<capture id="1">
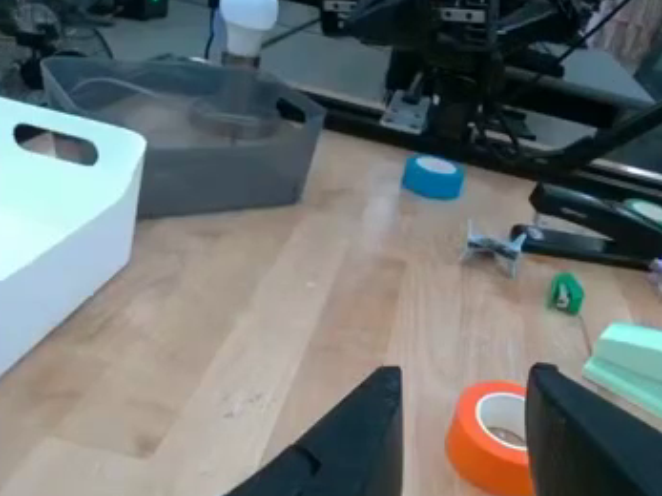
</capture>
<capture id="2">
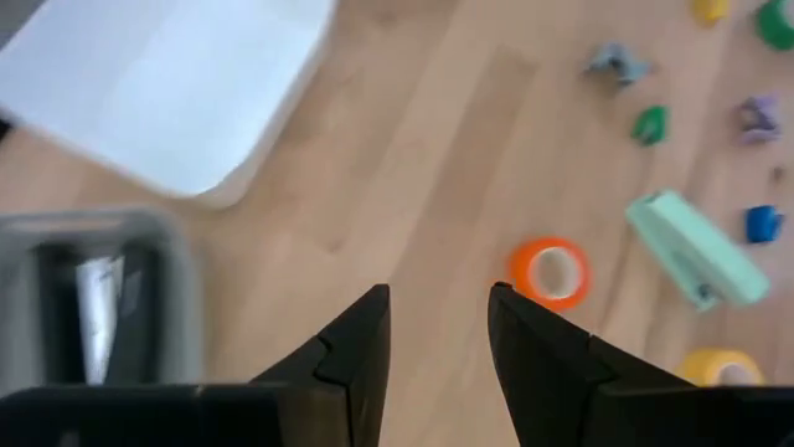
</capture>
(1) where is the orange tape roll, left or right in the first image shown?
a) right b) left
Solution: a
